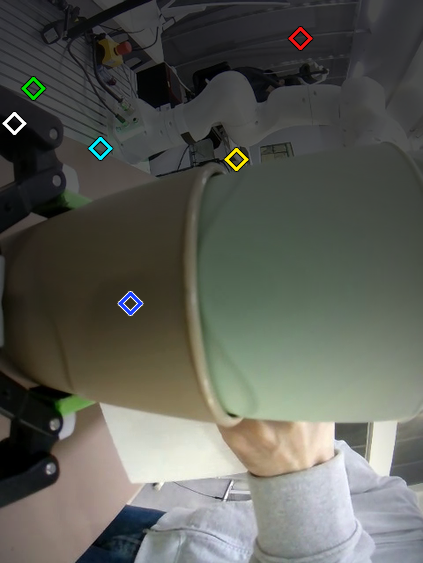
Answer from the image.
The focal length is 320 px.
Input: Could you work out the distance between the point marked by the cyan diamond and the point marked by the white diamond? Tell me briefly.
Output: About 776 millimetres apart.
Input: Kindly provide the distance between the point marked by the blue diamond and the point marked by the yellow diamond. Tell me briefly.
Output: ~2667 millimetres
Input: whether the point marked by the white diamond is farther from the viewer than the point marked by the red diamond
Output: no
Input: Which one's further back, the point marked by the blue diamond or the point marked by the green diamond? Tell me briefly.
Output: Looks like the point marked by the green diamond.
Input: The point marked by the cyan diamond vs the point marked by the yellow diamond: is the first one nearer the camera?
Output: yes
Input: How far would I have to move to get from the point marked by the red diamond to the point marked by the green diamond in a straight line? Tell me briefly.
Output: Roughly 4137 millimetres in a straight line.
